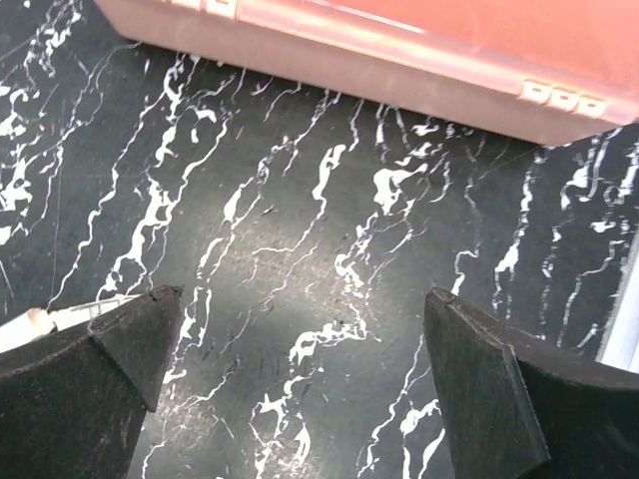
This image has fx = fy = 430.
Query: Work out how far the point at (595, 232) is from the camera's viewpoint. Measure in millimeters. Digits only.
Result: 396
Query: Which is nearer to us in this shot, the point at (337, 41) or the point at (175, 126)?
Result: point at (337, 41)
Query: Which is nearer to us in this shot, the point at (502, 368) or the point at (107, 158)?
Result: point at (502, 368)
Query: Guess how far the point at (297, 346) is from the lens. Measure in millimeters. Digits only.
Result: 341
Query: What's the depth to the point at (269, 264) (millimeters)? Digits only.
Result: 345
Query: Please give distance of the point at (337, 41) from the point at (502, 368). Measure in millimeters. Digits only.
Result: 233
